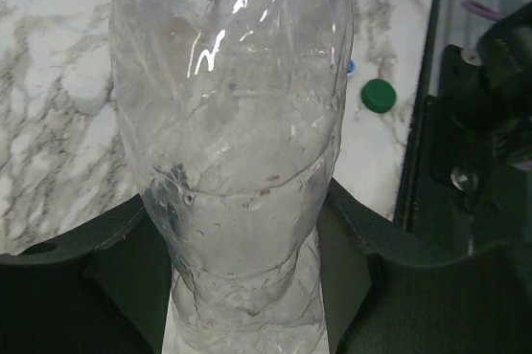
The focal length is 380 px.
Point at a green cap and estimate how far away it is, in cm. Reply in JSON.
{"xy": [378, 94], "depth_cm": 42.4}
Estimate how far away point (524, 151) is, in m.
0.439
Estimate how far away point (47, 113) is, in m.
0.347
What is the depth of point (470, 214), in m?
0.388
